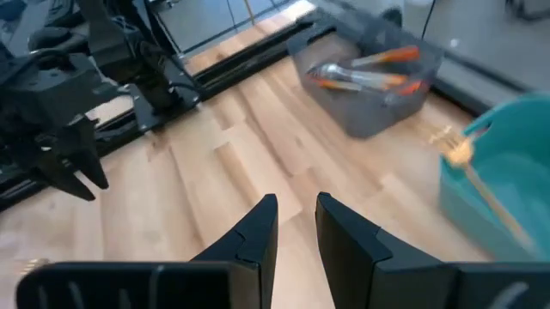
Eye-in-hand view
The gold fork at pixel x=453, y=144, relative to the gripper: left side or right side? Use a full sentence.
Aligning the TCP with the gold fork at pixel x=453, y=144 requires a shift to the right.
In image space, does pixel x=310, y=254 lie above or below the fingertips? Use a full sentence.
In the photo, pixel x=310, y=254 is below the fingertips.
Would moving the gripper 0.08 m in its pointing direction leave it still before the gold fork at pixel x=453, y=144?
yes
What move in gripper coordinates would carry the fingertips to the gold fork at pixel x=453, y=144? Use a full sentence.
Measured from the fingertips in the end effector's frame, the gold fork at pixel x=453, y=144 lies 0.161 m to the right, 0.027 m down and 0.154 m forward.
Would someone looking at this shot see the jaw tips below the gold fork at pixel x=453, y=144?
Yes.
